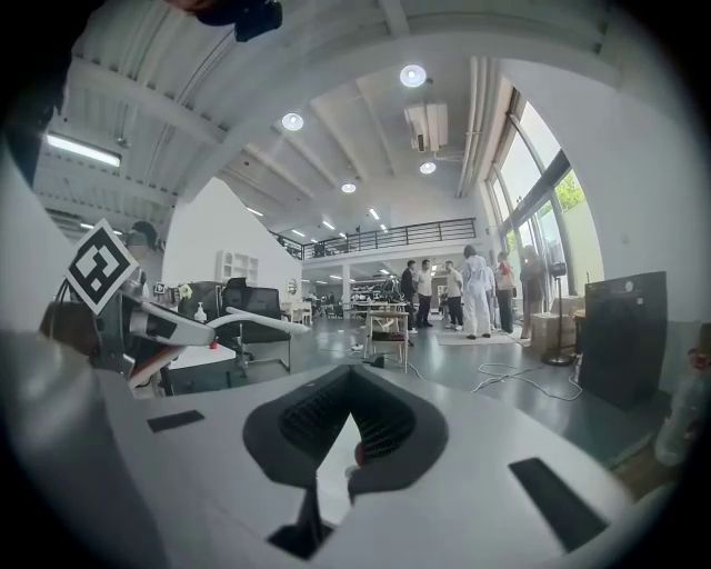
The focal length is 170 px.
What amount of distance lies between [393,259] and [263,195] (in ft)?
20.994

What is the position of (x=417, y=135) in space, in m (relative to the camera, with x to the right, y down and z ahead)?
(1.501, -3.551, 3.137)

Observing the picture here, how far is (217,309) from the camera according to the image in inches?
83.92

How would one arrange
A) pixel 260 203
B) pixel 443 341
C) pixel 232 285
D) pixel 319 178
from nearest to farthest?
1. pixel 232 285
2. pixel 443 341
3. pixel 319 178
4. pixel 260 203

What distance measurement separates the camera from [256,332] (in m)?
1.648

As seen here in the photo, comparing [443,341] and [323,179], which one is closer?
[443,341]

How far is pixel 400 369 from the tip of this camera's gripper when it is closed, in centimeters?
193.6

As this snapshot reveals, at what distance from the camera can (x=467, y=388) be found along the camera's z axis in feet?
3.846

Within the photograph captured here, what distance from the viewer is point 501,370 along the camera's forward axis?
1.318m

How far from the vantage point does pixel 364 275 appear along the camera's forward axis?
24.185ft

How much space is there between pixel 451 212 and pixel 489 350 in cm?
509.2

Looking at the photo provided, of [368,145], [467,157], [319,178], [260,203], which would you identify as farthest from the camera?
[260,203]

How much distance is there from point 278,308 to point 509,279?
4093 millimetres

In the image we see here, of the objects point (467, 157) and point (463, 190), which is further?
point (463, 190)

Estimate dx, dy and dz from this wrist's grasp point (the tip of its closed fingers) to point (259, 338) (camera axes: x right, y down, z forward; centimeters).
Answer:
(-97.5, 52.2, 145.1)

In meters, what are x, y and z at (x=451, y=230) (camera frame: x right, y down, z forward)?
(3.398, -1.828, 5.293)

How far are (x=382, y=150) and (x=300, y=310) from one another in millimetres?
6087

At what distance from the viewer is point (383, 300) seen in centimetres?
231.7

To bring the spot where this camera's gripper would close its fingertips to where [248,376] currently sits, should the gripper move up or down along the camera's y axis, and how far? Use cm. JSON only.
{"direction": "down", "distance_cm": 97.0}

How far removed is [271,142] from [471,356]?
755.0 cm

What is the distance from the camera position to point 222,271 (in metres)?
3.123

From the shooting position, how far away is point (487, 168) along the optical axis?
349.7cm

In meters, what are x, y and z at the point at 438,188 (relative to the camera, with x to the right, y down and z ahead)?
(3.161, -3.570, 5.502)

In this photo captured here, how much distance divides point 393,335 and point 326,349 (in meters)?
1.407

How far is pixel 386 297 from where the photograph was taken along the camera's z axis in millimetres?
2322

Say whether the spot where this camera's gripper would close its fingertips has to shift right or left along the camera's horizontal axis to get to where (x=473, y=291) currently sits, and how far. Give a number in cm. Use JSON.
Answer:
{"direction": "right", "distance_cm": 219.7}
